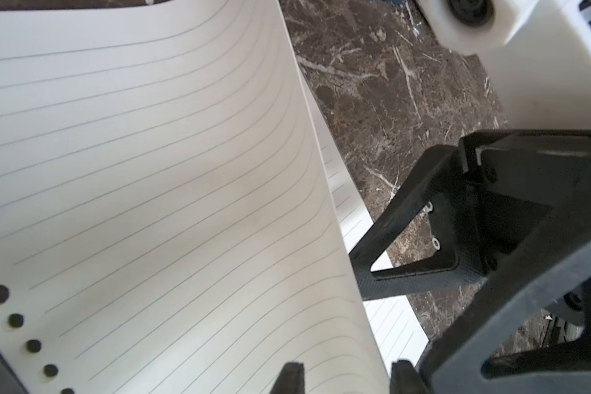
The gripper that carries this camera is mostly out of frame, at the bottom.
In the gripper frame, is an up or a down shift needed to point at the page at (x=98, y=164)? Up
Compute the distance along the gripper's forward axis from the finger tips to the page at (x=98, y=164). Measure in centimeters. 6.4 cm
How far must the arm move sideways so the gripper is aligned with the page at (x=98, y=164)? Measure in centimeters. Left 10.1 cm
